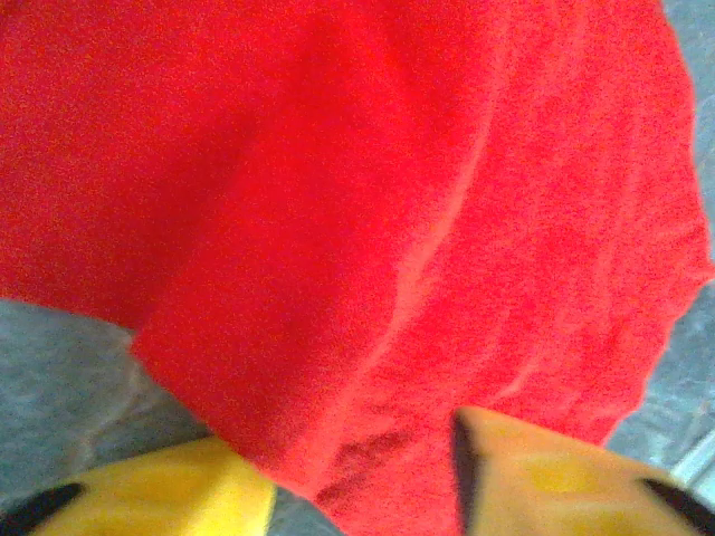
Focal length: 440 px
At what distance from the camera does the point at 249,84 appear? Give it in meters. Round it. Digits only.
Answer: 0.08
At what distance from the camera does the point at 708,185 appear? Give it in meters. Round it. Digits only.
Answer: 0.17
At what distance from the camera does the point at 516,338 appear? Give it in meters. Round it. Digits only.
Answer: 0.13
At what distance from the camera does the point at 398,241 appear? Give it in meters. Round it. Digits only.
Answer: 0.10
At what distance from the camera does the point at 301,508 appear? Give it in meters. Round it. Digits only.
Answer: 0.10
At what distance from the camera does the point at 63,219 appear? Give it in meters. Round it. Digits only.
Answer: 0.07
